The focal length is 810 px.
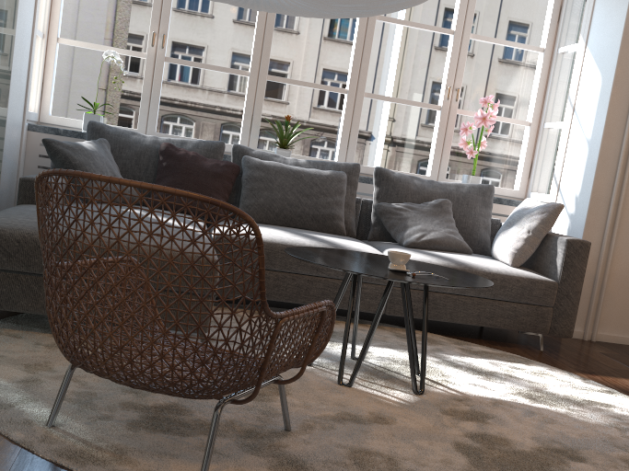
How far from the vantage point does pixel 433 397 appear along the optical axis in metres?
3.11

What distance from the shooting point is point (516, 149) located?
53658 mm

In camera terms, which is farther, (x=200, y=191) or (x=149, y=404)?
(x=200, y=191)

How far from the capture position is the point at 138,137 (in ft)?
16.3

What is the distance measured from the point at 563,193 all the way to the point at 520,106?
50.3 meters

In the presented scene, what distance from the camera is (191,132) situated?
60.5 m

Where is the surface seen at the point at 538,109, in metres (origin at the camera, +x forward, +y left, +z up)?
(5.95, -1.63, 0.92)

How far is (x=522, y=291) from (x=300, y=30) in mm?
56621

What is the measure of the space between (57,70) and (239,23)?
13673mm

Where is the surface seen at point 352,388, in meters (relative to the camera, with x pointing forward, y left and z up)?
(3.06, -0.14, -0.58)

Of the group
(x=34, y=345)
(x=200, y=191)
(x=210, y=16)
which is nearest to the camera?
(x=34, y=345)

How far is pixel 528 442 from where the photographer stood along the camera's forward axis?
2.70 meters

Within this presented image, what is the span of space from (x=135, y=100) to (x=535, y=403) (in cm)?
6027

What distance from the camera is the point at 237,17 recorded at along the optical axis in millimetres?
59690

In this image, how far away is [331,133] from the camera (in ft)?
193

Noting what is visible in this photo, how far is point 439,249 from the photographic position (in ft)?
15.9

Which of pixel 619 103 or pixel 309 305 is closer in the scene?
pixel 309 305

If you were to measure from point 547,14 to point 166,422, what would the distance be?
3435cm

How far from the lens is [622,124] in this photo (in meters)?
5.05

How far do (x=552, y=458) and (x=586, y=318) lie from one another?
2.76 metres

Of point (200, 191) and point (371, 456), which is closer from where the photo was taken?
point (371, 456)

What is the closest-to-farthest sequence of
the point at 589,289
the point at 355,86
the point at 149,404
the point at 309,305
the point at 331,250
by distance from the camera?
the point at 309,305, the point at 149,404, the point at 331,250, the point at 589,289, the point at 355,86

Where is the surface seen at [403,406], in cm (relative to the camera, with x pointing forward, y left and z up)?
(292, -32, -62)
